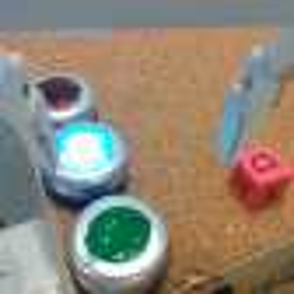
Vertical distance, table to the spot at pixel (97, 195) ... 2.1 centimetres.
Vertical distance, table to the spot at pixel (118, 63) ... 0.0 centimetres.
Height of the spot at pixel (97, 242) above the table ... 3.8 centimetres.
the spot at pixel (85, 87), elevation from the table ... 3.8 centimetres.
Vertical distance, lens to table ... 25.3 centimetres.
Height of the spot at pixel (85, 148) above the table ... 4.3 centimetres.
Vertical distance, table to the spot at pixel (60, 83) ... 3.8 centimetres.
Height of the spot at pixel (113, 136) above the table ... 4.0 centimetres.
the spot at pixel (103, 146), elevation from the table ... 4.1 centimetres.
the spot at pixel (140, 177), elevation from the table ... 0.0 centimetres.
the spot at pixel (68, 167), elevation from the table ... 4.0 centimetres.
